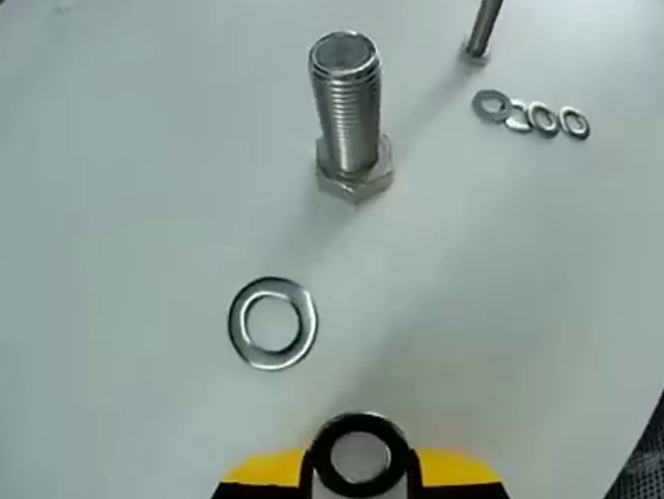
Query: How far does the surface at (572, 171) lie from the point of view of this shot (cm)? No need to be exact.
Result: 14 centimetres
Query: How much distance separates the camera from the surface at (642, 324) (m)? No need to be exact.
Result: 0.12 metres
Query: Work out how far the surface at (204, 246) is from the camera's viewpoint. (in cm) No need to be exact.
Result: 15 centimetres
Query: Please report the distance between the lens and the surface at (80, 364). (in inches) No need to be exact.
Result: 6 inches
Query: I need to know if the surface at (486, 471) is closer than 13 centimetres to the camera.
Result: yes
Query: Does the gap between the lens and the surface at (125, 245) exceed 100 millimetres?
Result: yes
